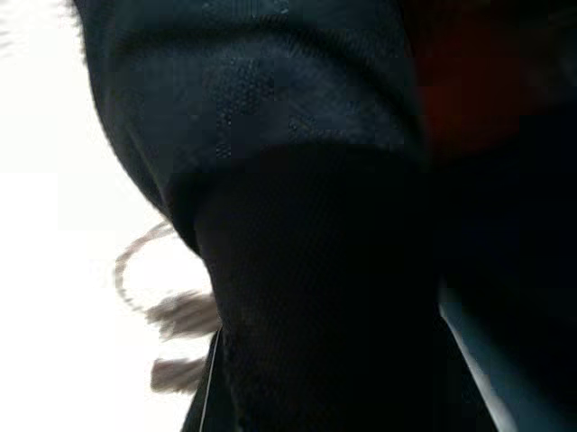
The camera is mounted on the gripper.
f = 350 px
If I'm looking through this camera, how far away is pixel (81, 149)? That's 17.7 centimetres.
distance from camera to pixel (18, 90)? Pixel (18, 90) sits about 17.8 centimetres away.
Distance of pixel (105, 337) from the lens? Approximately 15.4 centimetres.
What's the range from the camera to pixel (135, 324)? 15.8 centimetres.
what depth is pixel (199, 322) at I'd say 16.4 centimetres.
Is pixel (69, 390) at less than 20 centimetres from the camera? yep
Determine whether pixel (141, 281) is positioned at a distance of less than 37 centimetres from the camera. yep
